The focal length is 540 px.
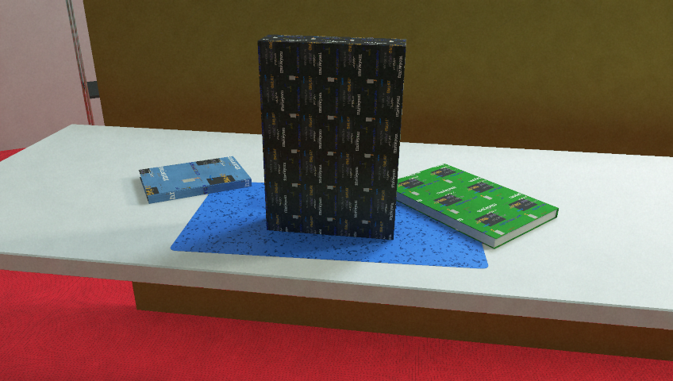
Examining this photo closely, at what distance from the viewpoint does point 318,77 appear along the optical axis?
2.273 feet

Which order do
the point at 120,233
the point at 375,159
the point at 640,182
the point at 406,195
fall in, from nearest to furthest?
the point at 375,159, the point at 120,233, the point at 406,195, the point at 640,182

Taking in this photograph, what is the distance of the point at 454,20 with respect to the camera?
1.187 meters

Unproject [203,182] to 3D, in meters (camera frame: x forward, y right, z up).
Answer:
(0.915, -0.225, 0.013)

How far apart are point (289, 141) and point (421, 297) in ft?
0.881

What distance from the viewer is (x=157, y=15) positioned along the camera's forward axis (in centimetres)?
127.0

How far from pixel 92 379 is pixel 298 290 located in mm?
969

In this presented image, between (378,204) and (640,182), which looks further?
(640,182)

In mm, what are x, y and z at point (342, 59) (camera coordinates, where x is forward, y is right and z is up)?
(679, 7, 165)

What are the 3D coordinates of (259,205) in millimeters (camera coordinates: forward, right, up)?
(872, -125, -25)

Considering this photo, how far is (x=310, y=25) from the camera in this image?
4.047ft

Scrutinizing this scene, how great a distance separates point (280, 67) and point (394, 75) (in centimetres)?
14.6

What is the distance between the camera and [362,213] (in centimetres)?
76.5

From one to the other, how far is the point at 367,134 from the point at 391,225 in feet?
0.453

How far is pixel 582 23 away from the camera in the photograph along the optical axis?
3.792ft

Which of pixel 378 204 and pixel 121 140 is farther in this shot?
pixel 121 140

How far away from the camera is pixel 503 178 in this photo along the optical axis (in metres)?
0.985

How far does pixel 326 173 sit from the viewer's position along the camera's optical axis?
747 millimetres

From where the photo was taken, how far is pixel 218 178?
93.4 centimetres

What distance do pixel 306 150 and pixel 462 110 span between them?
64.1 centimetres

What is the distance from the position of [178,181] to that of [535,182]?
628mm

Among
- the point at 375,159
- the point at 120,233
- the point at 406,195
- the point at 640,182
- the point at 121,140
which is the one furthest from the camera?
the point at 121,140
